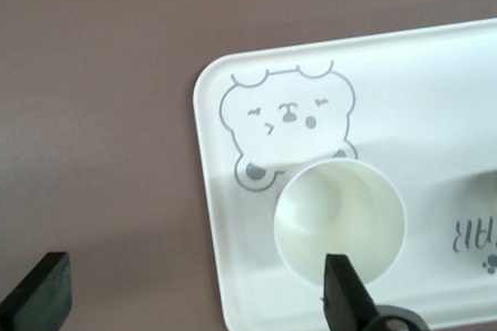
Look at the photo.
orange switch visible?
nope
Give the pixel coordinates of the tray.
<389, 81>
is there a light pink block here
nope
